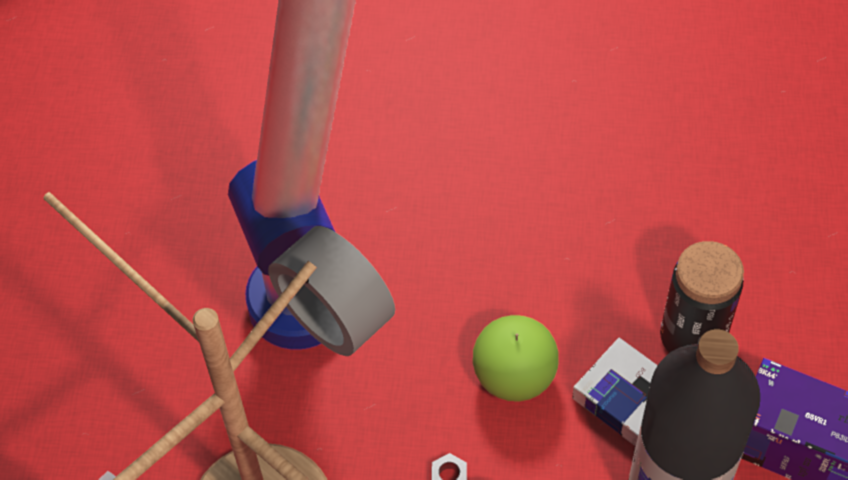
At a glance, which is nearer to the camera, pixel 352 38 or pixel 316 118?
pixel 316 118

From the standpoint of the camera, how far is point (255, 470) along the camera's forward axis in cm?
135.3

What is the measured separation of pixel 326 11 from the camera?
1.172m

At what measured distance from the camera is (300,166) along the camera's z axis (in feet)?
4.337

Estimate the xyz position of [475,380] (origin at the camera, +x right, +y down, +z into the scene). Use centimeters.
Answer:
(5.0, 13.7, 152.3)

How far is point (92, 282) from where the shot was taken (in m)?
1.591

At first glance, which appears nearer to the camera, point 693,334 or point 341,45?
point 341,45

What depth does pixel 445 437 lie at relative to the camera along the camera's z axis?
58.75 inches

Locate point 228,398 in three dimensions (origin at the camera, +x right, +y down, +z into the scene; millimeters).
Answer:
(-153, 124, 1225)

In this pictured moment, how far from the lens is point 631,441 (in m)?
1.481

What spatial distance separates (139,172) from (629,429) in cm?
58.6

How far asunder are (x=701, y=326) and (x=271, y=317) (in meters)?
0.449

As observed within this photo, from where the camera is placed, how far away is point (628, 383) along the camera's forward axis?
148.9 centimetres

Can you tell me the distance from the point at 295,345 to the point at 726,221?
46.1 centimetres

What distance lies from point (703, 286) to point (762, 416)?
0.128 m

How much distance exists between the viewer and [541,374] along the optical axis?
4.793ft

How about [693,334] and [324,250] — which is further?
[693,334]

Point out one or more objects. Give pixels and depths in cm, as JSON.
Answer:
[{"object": "bottle", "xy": [697, 413], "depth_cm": 122.0}]
